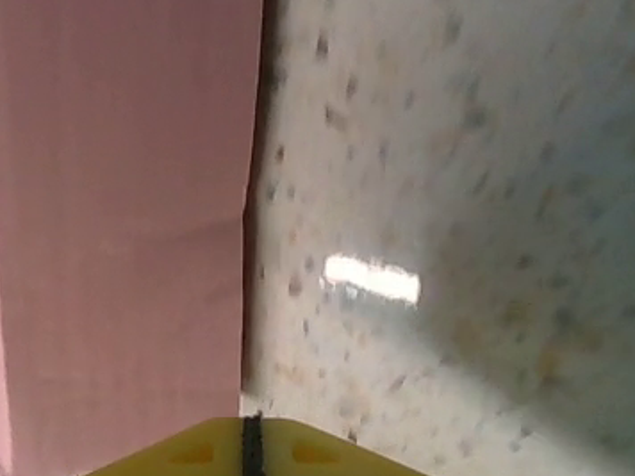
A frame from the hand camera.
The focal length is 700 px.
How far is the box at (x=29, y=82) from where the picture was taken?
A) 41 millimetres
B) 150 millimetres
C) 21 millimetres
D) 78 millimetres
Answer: D
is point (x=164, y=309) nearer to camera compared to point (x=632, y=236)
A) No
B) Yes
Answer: A
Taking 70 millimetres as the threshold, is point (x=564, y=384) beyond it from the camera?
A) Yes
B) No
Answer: A
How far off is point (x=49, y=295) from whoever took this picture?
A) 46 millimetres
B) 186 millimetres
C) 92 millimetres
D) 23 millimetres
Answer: C
